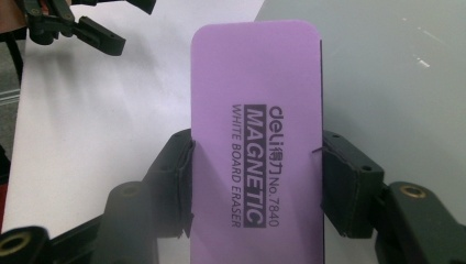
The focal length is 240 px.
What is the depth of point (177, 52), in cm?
33.8
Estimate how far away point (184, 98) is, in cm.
28.6
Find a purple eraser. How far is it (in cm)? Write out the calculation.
Location: (257, 222)
Edge pixels: (196, 142), (321, 142)
Span in the image = 321 − 196 = 125 px
Real span ≈ 4.7 cm
Depth = focal length × real span ÷ span in the image = 240 × 4.7 ÷ 125 = 9.0 cm
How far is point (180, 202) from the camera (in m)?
0.074
